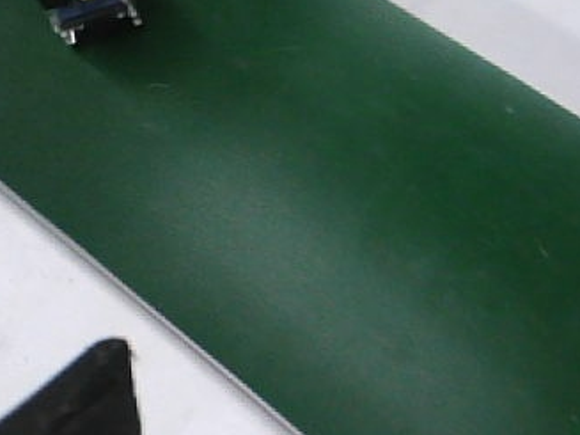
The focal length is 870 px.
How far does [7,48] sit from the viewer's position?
355 millimetres

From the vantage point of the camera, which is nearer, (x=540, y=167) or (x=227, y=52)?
(x=540, y=167)

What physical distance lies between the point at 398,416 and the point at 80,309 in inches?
6.29

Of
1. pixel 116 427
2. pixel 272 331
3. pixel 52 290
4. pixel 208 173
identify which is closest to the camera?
pixel 116 427

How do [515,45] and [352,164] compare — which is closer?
[352,164]

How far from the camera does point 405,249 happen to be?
11.92 inches

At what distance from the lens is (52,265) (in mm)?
394

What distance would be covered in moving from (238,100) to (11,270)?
137mm

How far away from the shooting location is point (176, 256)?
0.32 m

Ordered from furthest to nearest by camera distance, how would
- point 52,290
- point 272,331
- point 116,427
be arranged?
point 52,290 > point 272,331 > point 116,427

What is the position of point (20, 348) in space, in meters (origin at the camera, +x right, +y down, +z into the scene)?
(-0.110, 0.054, 0.383)

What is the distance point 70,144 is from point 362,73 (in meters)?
0.11

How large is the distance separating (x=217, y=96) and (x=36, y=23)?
8.2 centimetres

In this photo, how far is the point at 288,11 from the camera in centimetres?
34.3

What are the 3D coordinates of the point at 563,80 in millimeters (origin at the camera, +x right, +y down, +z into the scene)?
(124, -62, 386)

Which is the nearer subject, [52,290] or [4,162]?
[4,162]

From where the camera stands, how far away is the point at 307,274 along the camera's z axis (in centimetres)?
30.5

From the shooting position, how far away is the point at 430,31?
33.0 centimetres

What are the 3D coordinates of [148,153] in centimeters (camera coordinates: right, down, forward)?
(-5.2, -2.4, 33.0)

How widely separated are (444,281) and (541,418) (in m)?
0.05

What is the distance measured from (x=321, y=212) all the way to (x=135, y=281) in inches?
2.69

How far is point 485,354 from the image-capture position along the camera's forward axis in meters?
0.29

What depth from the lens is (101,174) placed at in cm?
33.0
